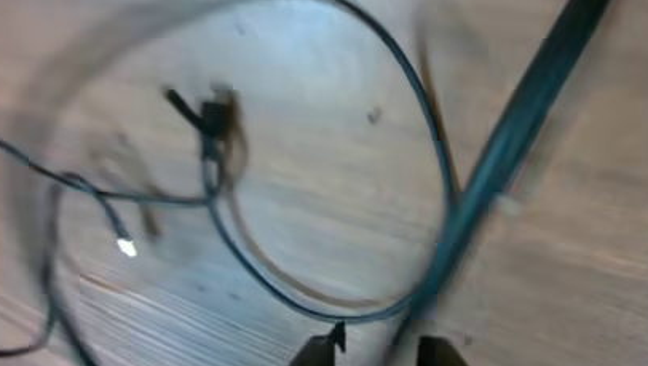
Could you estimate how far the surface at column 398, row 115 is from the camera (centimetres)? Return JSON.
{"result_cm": 31.6}

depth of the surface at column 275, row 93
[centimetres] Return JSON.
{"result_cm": 35.5}

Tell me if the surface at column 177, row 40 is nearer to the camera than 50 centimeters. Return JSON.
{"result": true}

